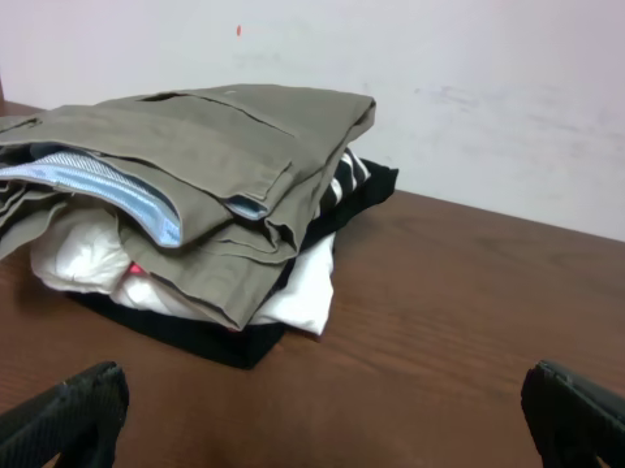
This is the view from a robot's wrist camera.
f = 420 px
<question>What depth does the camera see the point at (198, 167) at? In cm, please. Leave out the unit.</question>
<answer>24.5</answer>
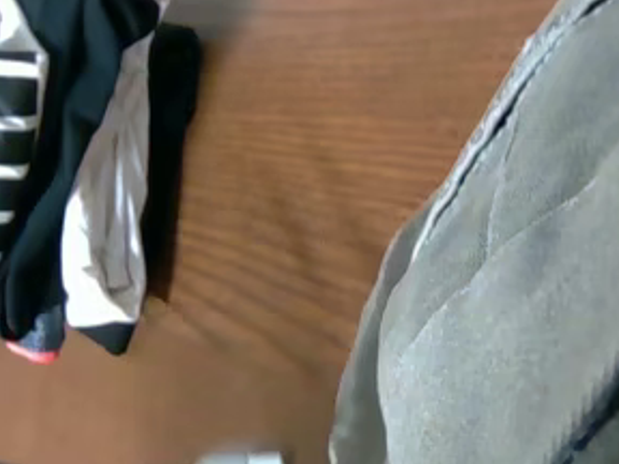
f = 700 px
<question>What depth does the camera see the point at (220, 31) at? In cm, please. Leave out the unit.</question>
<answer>46.7</answer>
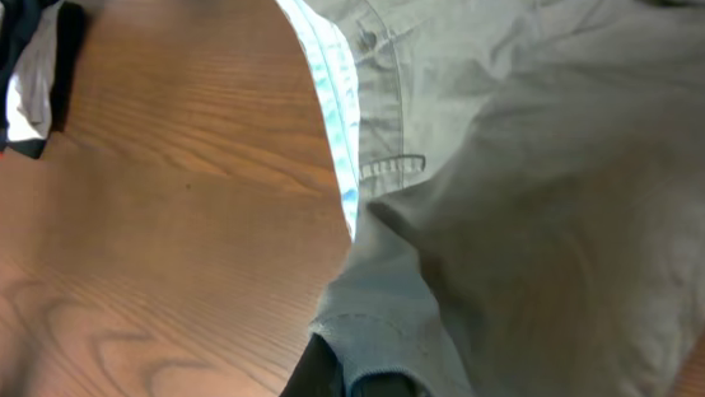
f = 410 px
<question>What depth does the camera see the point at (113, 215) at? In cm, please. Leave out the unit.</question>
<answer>48.0</answer>
